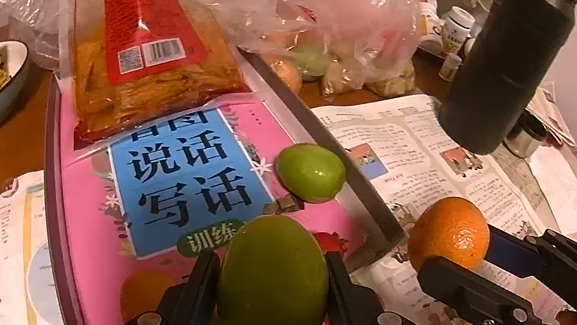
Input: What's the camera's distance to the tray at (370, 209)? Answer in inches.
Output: 9.3
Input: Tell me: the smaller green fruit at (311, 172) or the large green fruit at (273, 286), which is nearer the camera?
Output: large green fruit
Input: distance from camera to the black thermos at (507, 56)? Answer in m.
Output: 0.260
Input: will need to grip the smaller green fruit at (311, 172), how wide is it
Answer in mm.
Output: 54
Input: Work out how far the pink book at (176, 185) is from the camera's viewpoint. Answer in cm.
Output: 24.2
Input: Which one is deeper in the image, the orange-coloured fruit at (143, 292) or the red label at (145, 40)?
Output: red label
